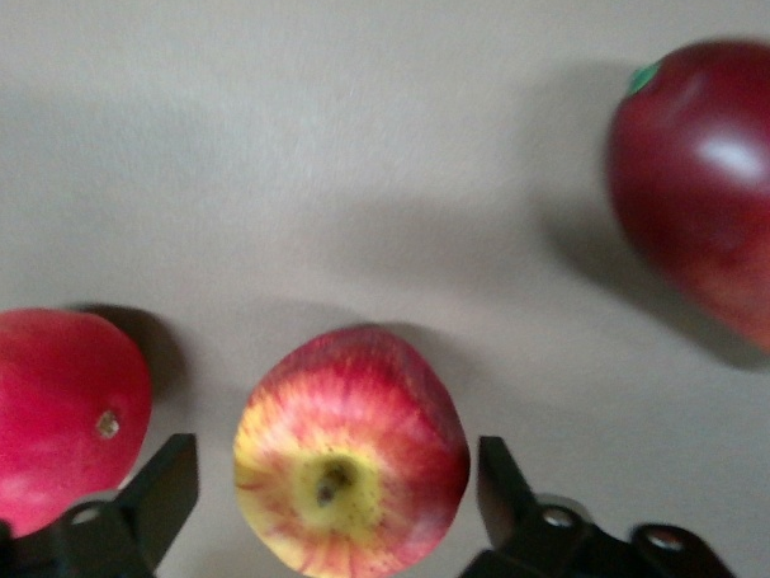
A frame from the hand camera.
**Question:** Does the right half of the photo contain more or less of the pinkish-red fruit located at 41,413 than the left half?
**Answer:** less

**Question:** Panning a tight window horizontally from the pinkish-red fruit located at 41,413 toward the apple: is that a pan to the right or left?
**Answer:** right

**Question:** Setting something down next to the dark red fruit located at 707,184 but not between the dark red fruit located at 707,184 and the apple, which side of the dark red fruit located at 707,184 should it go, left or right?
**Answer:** right

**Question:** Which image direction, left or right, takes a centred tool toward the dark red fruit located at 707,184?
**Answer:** right

